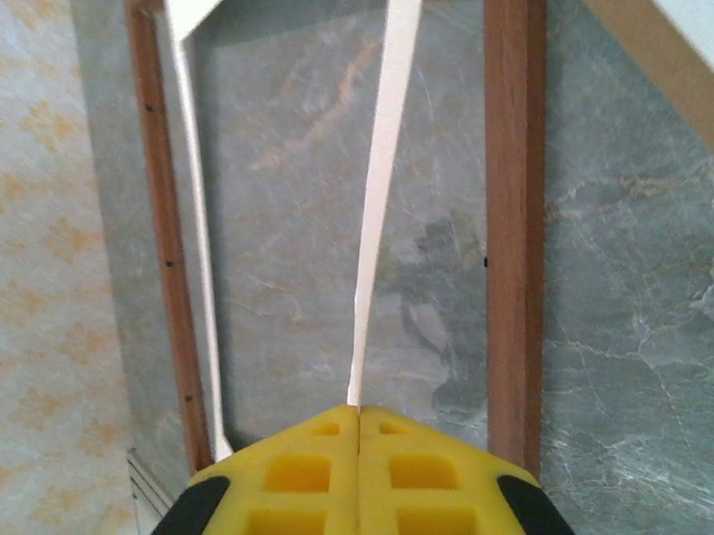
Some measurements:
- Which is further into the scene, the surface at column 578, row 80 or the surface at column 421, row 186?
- the surface at column 421, row 186
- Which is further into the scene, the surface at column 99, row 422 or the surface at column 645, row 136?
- the surface at column 99, row 422
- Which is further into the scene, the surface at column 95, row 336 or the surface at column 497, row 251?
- the surface at column 95, row 336
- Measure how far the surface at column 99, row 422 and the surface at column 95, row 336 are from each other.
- 12.8 cm
